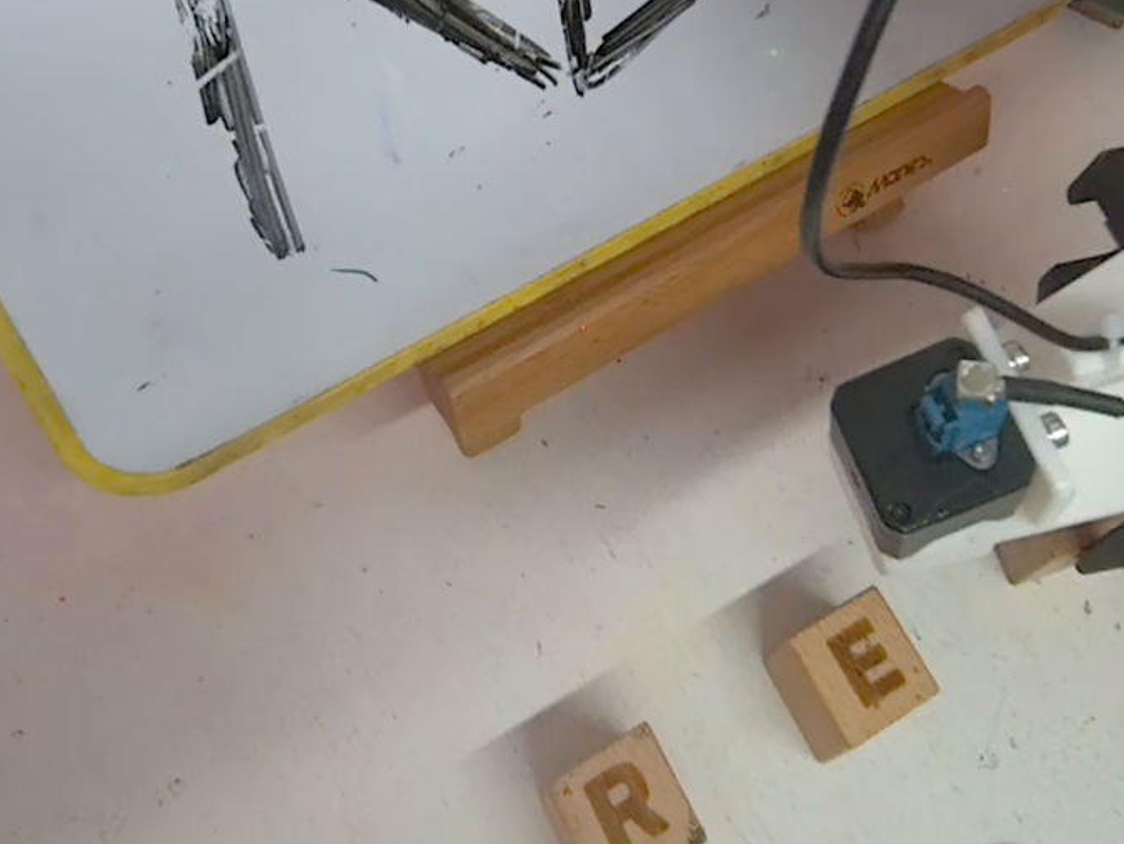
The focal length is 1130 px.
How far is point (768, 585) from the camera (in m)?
0.34
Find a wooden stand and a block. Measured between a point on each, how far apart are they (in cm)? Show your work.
Wooden stand: pixel (740, 239), depth ≈ 34.2 cm
Block: pixel (852, 673), depth ≈ 31.1 cm
Difference in the image plane ≈ 11.6 cm
Depth difference = 34.2 - 31.1 = 3.1 cm
Total distance = √(difference in the image plane² + depth difference²) = √(11.6² + 3.1²) = 12.0 cm
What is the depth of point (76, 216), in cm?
24.3
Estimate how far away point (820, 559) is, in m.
0.34
